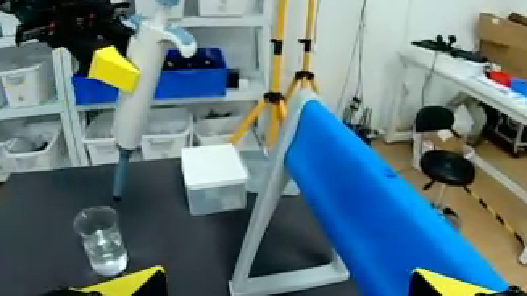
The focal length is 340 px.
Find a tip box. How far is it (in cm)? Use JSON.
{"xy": [215, 176], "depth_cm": 56.0}
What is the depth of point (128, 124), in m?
0.273
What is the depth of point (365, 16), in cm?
244.4
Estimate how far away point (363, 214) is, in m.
0.207
